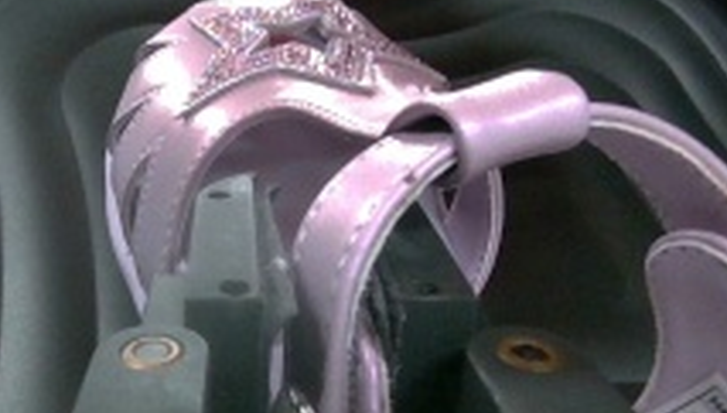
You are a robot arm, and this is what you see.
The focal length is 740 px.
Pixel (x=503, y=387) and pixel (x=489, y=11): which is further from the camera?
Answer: pixel (x=489, y=11)
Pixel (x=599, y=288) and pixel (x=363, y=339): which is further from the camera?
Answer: pixel (x=599, y=288)
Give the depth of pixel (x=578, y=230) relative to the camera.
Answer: 7.5 inches
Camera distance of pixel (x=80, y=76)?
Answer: 7.4 inches
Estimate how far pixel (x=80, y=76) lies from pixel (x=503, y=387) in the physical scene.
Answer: 6.1 inches
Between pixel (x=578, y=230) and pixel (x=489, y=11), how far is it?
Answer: 3.5 inches
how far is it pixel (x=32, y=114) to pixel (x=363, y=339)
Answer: 5.2 inches
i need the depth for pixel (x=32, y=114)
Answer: 6.9 inches
